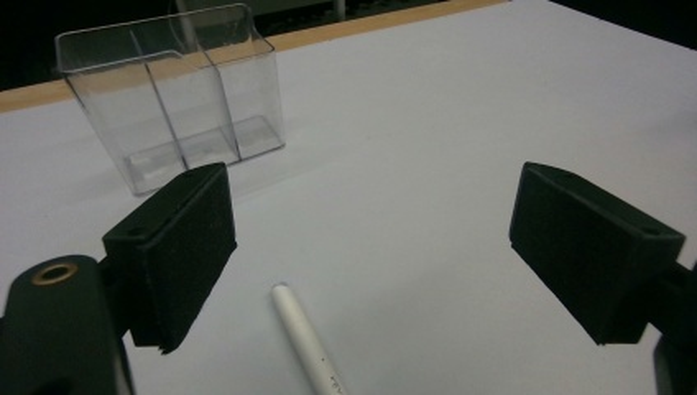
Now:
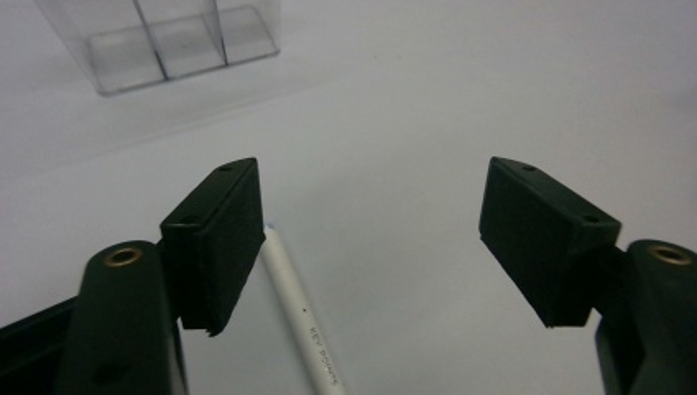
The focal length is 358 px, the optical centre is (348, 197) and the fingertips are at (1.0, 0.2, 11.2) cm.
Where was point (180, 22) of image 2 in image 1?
[203, 134]
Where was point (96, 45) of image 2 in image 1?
[135, 160]
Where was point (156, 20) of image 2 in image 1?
[185, 136]
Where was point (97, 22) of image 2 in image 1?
[138, 143]
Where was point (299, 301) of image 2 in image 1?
[316, 352]
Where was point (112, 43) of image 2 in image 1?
[148, 157]
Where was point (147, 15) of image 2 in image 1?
[177, 132]
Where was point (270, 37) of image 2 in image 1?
[276, 135]
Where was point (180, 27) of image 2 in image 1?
[202, 138]
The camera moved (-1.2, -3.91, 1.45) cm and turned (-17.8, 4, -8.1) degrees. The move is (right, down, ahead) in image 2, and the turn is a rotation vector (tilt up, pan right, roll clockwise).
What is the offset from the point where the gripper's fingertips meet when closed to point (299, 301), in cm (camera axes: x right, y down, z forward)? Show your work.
Same point in image 1: (316, 352)
Lens distortion: small
Without the rotation = (316, 352) rotated by (17.8, -4, 8.1) degrees = (281, 226)
Disparity in y = 226 - 301 = -75 px
Pixels from centre = 226 - 197 = 29 px
Depth = (focal length * move down - pixels from centre * move ahead) / disparity = (358 * (-3.91) - 29 * 1.45) / (-75) = (-1399.78 - 42.05) / (-75) = -1441.83 / (-75) = 19.2 cm
Right of the camera = (x - centre x) * depth / focal length = (299 - 348) * 19.2 / 358 = -2.6 cm
Down from the camera = (y - centre y) * depth / focal length = (301 - 197) * 19.2 / 358 = 5.6 cm
Offset = (right, down, depth) - fingertips = (-2.6, 5.6, 19.2) - (1.0, 0.2, 11.2) = (-3.6, 5.4, 8.0) cm
If I closed now, would that point be between the fingertips? no
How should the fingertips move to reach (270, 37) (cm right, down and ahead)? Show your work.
Same point in image 1: (276, 135)
Lens distortion: small
Without the rotation = (276, 135) rotated by (17.8, -4, 8.1) degrees = (259, -6)
Disparity in y = -6 - 37 = -43 px
Pixels from centre = -6 - 197 = -203 px
Depth = (focal length * move down - pixels from centre * move ahead) / disparity = (358 * (-3.91) - (-203) * 1.45) / (-43) = (-1399.78 - (-294.35)) / (-43) = -1105.43 / (-43) = 25.7 cm
Right of the camera ~ -5.7 cm
Down from the camera ~ -11.7 cm
Offset = (right, down, depth) - fingertips = (-5.7, -11.7, 25.7) - (1.0, 0.2, 11.2) = (-6.7, -11.9, 14.5) cm
If I closed now, would that point be between the fingertips? no
